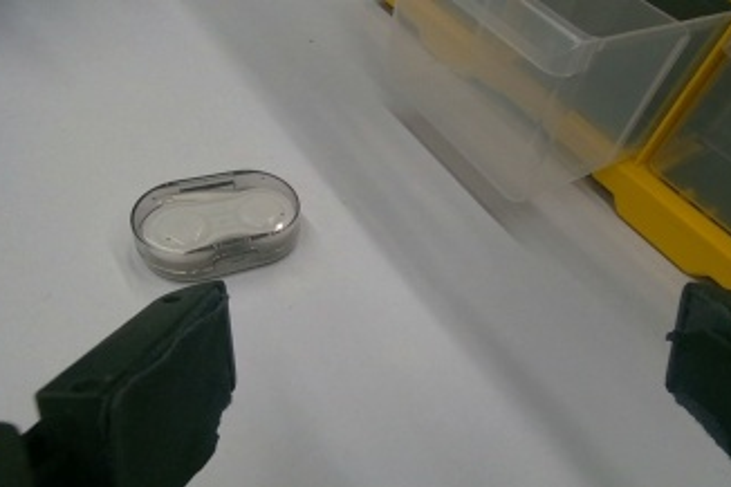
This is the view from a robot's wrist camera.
Does a 8 centimeters opening suffice to grasp the small case across its width?
(A) Yes
(B) No
(A) Yes
